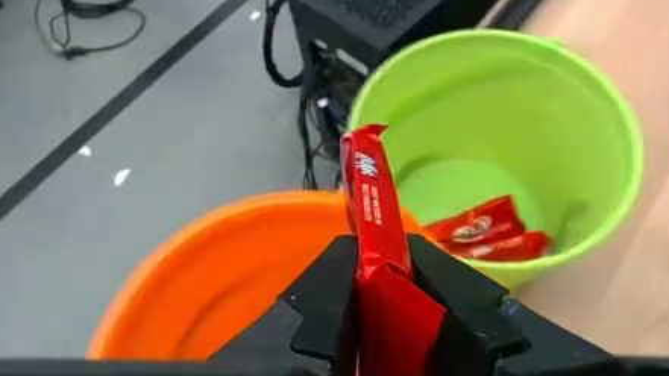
Determine whether the orange bucket seen at x=199, y=275 or the green bucket seen at x=508, y=115 is closer to the camera.
orange bucket

How much farther off is the surface at x=106, y=228 than the surface at x=440, y=334, in feet? No need to be exact. Leave out the unit.
4

depth from camera for the surface at x=170, y=159
I need it in feet. No need to be exact. Leave out the unit.
5

From the green bucket seen at x=508, y=115, how far is the surface at x=170, y=159, in feet? No need to be exact. Leave out the unit.
4

